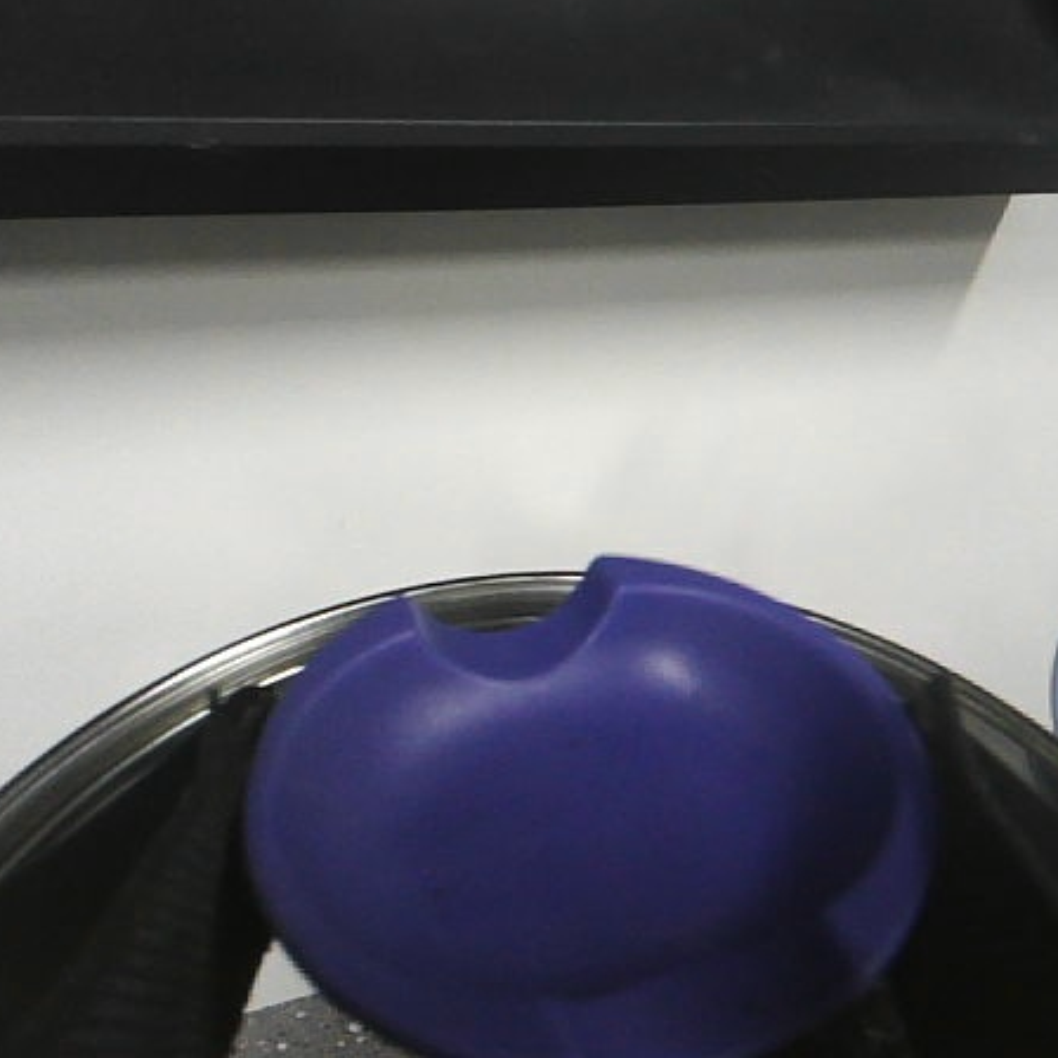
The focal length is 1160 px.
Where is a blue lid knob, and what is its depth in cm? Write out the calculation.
Pixel: (622, 827)
Edges: (249, 808), (931, 808)
Span in pixels = 931 - 249 = 682 px
Physical span ~ 4.9 cm
Depth = focal length * physical span / span in pixels = 1160 * 4.9 / 682 = 8.3 cm
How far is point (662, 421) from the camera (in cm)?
44.1
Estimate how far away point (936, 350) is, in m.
0.487
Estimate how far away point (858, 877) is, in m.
0.083
